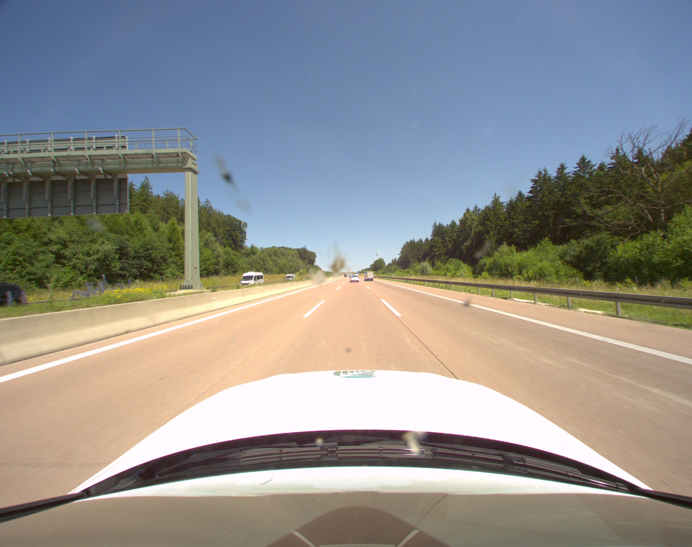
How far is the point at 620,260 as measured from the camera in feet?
94.3

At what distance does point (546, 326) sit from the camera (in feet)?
23.2

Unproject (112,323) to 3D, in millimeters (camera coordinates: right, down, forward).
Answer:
(-6487, 1376, 7048)

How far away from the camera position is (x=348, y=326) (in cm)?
755

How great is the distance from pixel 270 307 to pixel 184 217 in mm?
5908

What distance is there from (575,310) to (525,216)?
6365 cm

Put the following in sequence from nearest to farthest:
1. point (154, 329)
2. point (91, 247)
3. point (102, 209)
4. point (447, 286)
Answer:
point (154, 329)
point (102, 209)
point (447, 286)
point (91, 247)

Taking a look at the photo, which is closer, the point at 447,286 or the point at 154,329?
the point at 154,329

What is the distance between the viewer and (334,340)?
604cm

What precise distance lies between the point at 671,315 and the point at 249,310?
49.9 feet

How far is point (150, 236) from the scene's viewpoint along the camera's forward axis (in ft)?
143

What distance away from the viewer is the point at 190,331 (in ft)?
24.2

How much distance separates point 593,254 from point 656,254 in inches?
565

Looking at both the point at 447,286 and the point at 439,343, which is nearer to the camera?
the point at 439,343

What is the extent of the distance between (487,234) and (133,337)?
85.2 metres

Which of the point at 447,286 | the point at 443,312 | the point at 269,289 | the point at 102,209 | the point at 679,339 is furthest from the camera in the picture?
the point at 447,286

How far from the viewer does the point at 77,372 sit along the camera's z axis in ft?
14.0

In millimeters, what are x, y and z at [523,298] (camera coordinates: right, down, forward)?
(10108, 1523, 15174)

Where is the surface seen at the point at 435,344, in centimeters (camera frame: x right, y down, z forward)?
(176, 150, 540)

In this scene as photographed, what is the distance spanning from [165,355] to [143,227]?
179ft

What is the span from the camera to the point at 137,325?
7706 mm

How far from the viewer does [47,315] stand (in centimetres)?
562
